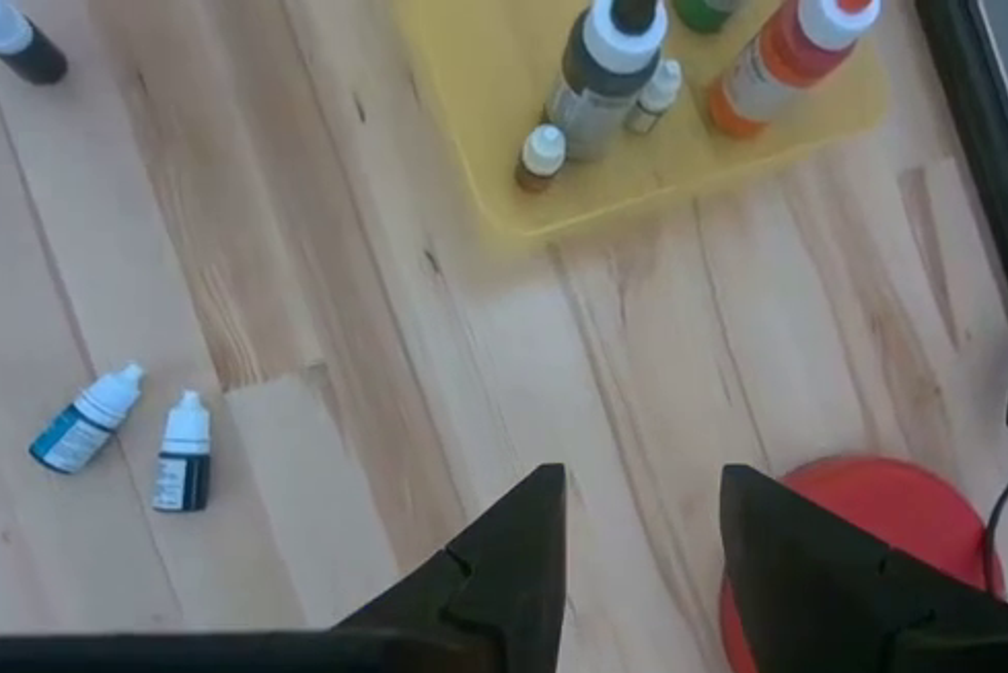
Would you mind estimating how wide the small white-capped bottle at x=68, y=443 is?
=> 19 millimeters.
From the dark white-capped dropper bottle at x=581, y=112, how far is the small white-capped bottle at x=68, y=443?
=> 238 millimeters.
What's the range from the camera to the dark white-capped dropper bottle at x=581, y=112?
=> 268 millimeters.
